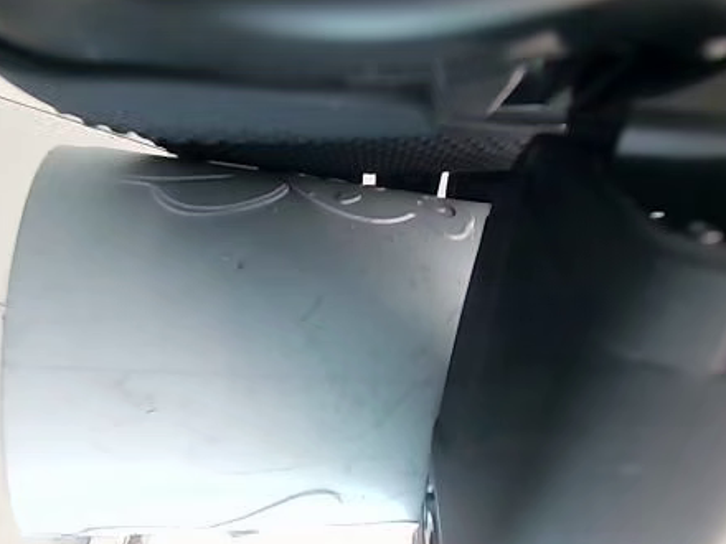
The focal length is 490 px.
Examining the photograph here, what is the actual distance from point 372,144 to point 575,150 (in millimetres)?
34

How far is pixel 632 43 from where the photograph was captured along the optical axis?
50 millimetres

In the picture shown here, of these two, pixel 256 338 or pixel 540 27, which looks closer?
pixel 540 27

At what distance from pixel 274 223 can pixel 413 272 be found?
0.024 m

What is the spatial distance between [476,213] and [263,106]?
4.4 cm

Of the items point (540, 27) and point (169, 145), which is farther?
point (169, 145)

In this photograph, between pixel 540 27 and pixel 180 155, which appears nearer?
pixel 540 27

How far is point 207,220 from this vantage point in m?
0.076

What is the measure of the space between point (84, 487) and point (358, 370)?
0.044 meters

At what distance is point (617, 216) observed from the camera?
0.045 meters

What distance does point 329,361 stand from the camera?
0.239 ft

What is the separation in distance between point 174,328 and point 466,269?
0.046 meters

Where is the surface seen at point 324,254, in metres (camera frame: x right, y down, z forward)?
(-0.006, -0.003, 0.078)

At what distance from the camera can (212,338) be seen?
7.0 centimetres

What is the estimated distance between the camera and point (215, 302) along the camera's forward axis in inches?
2.82

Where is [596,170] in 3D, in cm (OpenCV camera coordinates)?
(2.2, -0.9, 4.8)

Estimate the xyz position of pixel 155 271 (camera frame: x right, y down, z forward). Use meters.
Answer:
(-0.030, 0.000, 0.071)

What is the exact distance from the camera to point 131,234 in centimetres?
7.2

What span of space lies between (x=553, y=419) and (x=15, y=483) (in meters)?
0.074

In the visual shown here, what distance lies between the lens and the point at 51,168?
0.076m

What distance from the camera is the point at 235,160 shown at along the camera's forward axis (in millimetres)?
88
